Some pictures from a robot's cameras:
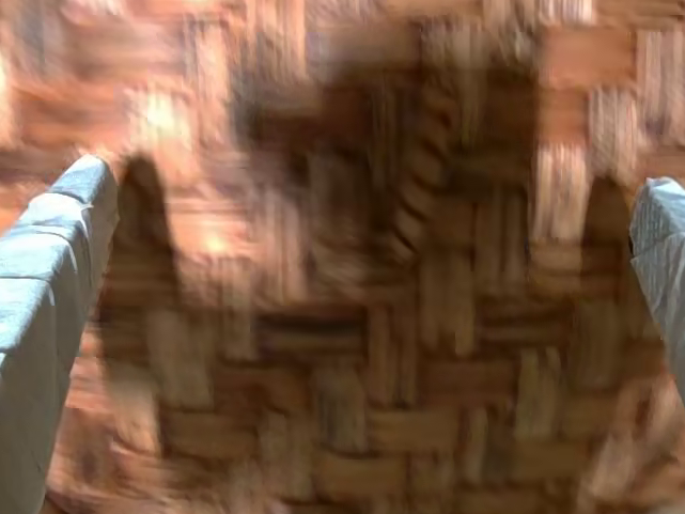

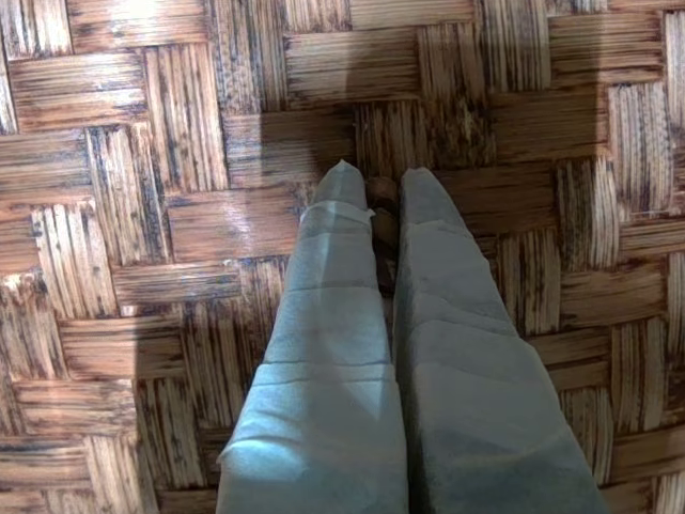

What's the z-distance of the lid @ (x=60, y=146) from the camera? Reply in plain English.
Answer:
I'd say 130 mm.
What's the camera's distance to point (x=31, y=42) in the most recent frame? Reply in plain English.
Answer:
Around 124 mm.
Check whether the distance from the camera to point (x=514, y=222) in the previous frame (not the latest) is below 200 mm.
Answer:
yes
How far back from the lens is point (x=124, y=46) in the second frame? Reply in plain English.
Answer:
About 125 mm.
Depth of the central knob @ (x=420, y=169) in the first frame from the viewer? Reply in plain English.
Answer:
Approximately 156 mm.
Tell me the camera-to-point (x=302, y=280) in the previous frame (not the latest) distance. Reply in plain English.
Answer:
Estimated at 161 mm.
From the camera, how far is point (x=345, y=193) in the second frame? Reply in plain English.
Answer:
I'd say 122 mm.
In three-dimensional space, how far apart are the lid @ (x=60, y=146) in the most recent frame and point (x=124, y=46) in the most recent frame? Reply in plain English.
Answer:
Estimated: 23 mm.
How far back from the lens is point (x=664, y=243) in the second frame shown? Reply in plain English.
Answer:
The camera is 148 mm from point (x=664, y=243) in the second frame shown.
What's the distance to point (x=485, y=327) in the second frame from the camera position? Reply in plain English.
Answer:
About 101 mm from the camera.
